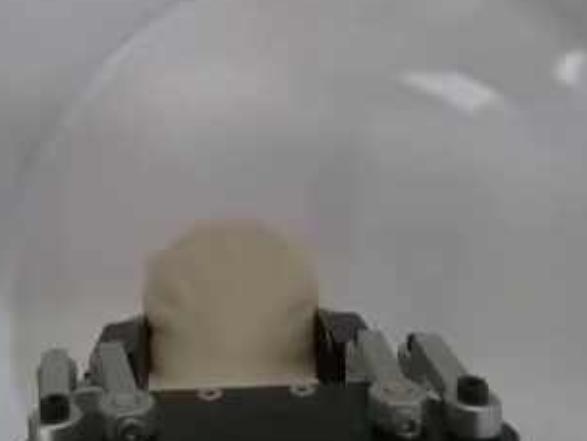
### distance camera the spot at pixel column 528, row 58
32.7 centimeters.

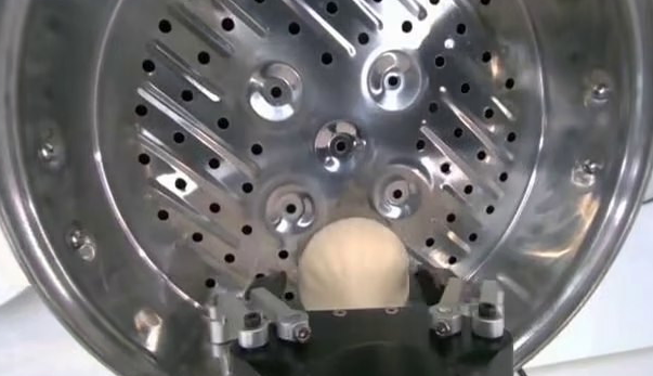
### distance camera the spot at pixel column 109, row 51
18.8 centimeters.

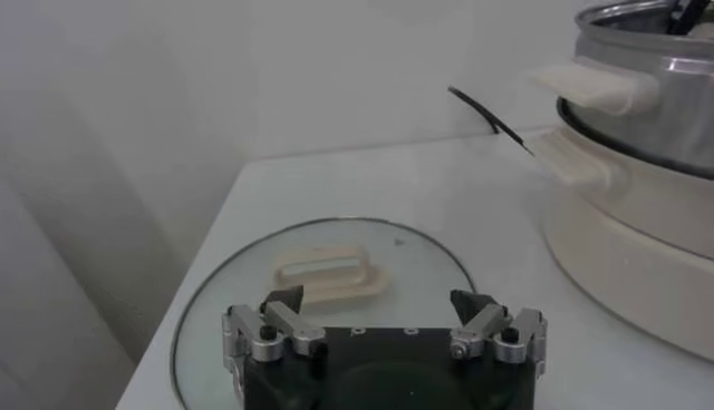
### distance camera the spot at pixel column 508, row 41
56.3 centimeters.

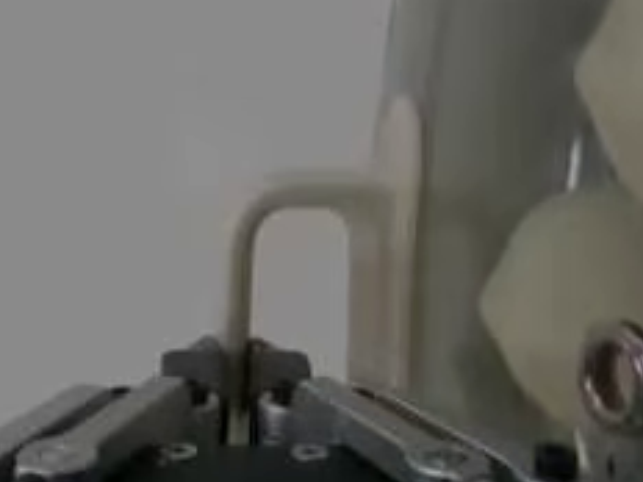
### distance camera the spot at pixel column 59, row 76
49.5 centimeters.

